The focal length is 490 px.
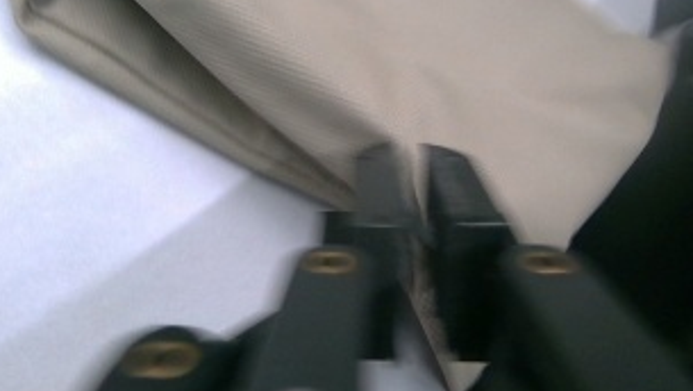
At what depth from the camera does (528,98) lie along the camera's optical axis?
0.17 m

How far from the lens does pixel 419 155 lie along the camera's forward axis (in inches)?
4.73

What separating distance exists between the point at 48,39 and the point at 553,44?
0.17 metres

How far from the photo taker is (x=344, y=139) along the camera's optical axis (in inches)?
4.66

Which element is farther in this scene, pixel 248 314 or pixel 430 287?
pixel 248 314

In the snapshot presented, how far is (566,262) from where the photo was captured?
0.242ft

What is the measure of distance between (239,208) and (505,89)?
0.10 meters

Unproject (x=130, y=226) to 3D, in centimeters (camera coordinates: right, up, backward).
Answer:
(-5.3, -0.7, -12.3)

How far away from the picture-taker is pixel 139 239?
0.400 feet

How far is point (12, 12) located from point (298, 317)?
0.358 feet

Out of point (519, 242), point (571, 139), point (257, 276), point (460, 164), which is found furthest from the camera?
point (571, 139)

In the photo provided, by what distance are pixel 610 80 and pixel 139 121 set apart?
167 mm

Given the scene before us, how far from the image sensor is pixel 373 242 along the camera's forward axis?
0.272 ft

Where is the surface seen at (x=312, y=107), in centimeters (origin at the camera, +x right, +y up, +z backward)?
(-0.8, 2.1, -11.7)

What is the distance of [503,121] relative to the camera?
0.538 ft

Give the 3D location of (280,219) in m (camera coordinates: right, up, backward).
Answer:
(-0.016, -0.006, -0.124)

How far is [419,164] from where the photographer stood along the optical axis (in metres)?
0.12

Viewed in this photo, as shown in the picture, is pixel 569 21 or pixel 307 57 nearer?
pixel 307 57

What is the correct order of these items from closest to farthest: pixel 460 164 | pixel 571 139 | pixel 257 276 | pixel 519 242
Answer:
pixel 519 242, pixel 460 164, pixel 257 276, pixel 571 139

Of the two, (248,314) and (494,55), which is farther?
(494,55)

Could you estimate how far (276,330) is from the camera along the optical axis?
61mm

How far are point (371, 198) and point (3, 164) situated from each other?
0.09 m

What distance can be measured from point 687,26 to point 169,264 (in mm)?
211
